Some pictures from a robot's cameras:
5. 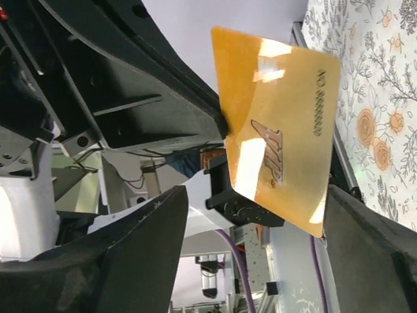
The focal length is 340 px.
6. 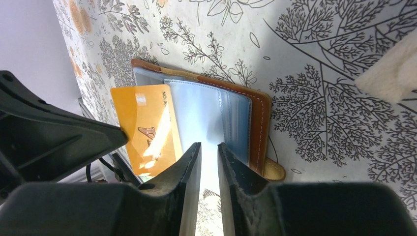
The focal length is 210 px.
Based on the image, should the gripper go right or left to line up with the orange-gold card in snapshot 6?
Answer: left
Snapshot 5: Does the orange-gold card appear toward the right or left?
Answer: right
